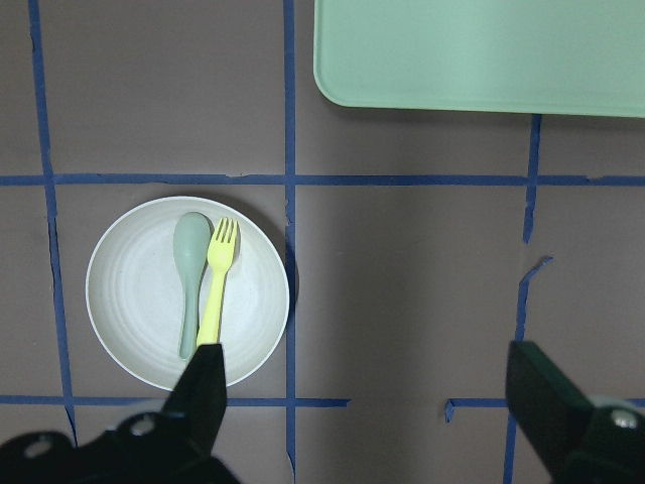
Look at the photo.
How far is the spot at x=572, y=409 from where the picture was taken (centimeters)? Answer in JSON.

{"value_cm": 10.7}

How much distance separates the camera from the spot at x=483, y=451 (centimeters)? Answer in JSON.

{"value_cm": 51.5}

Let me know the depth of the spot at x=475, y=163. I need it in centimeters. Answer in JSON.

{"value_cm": 45.9}

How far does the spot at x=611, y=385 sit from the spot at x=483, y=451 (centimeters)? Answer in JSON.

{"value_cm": 15.3}

